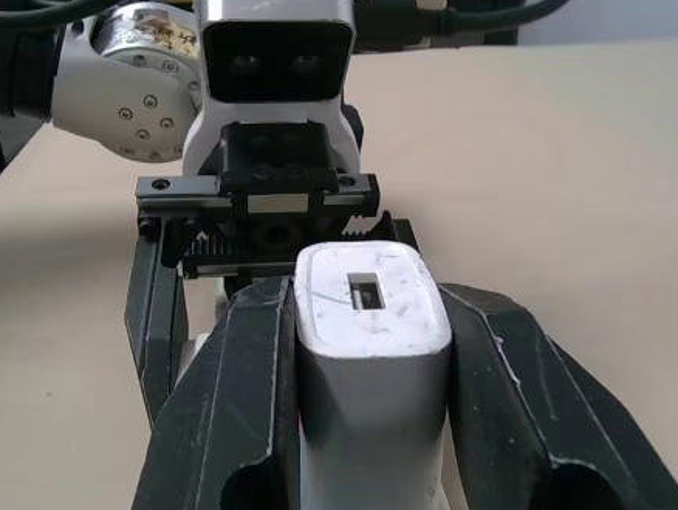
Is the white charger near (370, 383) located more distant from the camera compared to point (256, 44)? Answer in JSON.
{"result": false}
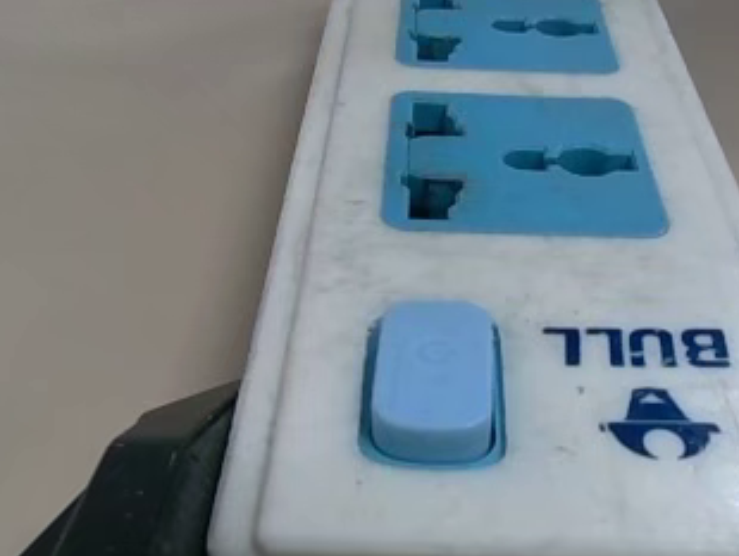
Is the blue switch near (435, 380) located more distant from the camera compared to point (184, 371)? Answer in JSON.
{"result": false}
